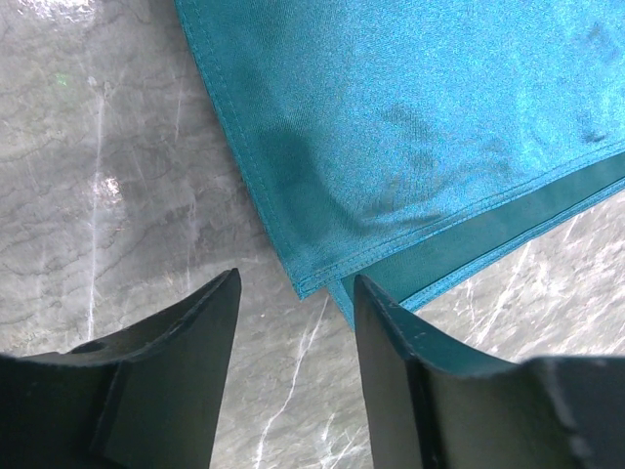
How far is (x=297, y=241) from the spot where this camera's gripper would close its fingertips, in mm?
25

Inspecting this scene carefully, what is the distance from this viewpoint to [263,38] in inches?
5.03

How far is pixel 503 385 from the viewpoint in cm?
4.1

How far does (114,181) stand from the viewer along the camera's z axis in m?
0.14

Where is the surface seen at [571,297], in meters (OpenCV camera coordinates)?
(0.192, 0.044, 0.278)

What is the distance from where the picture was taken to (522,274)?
0.800ft

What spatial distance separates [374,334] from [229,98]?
9.2cm

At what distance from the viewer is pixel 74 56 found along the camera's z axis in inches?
4.54

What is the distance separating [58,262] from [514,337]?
28.6 cm

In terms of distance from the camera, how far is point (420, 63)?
0.500 ft

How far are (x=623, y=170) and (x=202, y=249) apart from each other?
24.6cm

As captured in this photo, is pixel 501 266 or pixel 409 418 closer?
pixel 409 418

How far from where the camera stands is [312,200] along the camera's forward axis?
16.3cm

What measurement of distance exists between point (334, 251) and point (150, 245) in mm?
79

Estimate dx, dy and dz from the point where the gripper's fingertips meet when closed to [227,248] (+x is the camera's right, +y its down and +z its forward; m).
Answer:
(-0.030, -0.013, 0.015)

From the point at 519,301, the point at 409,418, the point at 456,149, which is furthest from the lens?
the point at 519,301

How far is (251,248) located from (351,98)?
0.07 meters

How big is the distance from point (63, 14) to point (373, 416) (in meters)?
0.14

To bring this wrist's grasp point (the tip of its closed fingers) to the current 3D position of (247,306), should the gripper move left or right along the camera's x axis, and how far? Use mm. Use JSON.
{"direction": "left", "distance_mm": 25}

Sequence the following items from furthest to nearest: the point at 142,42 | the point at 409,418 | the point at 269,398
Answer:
1. the point at 269,398
2. the point at 142,42
3. the point at 409,418

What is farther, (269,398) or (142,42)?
(269,398)

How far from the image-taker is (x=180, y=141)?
0.14 m

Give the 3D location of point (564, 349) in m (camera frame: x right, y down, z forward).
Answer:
(0.210, 0.093, 0.313)

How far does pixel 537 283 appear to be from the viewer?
0.25 meters

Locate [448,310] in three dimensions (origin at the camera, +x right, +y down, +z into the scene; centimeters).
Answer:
(8.5, 4.5, 23.6)

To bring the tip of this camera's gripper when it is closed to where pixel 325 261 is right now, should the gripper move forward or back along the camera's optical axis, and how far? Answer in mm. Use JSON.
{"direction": "forward", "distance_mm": 28}

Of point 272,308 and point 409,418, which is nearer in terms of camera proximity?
point 409,418
